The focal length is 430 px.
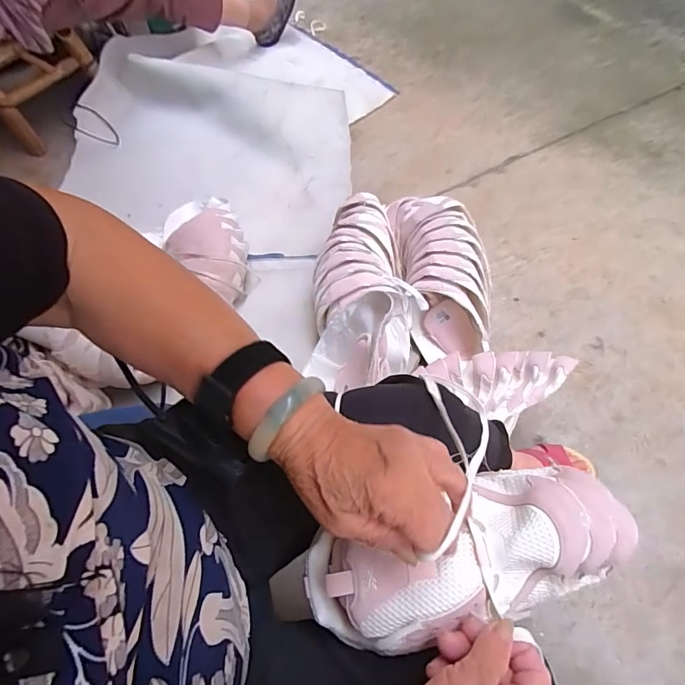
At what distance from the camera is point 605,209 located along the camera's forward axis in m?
0.960

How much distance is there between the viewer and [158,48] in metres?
1.426

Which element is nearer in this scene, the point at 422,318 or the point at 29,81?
the point at 422,318

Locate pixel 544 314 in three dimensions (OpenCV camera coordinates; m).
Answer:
(0.424, -0.054, 0.847)

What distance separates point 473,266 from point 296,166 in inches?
22.45

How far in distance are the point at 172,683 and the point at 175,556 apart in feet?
0.232

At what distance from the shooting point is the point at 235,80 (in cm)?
122.6

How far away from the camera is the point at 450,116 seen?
1189mm

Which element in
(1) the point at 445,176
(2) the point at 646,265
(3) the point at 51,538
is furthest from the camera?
(1) the point at 445,176

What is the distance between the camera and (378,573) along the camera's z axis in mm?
296

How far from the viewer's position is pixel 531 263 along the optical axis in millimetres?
914

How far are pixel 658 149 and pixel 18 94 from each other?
1.655 m

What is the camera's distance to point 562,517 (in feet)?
0.970

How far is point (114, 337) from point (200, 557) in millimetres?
158

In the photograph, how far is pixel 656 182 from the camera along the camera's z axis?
97.4cm

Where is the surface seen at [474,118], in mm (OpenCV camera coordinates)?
(372, -604, 1179)

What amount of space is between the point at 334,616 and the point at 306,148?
1.099 meters

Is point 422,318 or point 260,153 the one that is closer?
point 422,318

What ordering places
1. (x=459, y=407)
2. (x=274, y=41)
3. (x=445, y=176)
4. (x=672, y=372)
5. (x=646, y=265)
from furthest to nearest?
(x=274, y=41)
(x=445, y=176)
(x=646, y=265)
(x=672, y=372)
(x=459, y=407)

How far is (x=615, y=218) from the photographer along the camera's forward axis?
0.942 meters

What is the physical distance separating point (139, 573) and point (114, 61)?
146.2 cm

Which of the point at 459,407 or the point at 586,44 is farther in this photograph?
the point at 586,44

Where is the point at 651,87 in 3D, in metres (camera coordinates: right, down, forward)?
(0.877, -0.714, 1.155)
